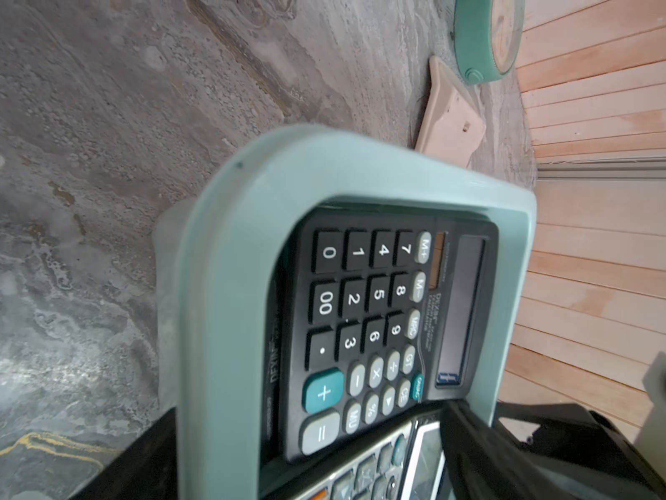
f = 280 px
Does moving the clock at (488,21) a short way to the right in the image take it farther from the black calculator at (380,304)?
yes
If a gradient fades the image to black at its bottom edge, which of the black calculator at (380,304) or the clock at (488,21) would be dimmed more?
the black calculator
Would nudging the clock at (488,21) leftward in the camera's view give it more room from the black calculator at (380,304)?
no
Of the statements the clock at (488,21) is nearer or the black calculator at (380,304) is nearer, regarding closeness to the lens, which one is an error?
the clock is nearer
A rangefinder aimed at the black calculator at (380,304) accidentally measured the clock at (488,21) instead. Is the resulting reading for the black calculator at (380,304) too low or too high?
too high
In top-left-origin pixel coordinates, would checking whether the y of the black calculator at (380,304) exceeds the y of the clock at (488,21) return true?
yes
